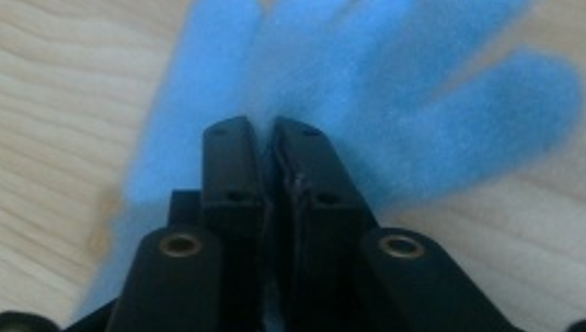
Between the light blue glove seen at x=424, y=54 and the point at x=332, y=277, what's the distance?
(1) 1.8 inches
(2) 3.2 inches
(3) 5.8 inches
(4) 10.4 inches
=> 2
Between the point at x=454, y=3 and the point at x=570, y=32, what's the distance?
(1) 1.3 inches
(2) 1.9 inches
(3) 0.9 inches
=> 1
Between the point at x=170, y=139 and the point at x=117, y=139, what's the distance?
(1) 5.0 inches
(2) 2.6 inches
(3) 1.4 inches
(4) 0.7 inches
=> 4
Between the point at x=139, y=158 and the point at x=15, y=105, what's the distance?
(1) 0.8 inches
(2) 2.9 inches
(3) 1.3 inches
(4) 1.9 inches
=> 4
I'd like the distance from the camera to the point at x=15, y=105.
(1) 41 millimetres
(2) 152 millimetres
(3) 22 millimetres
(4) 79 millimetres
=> 2
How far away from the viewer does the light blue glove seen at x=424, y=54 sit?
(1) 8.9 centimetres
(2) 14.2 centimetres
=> 2
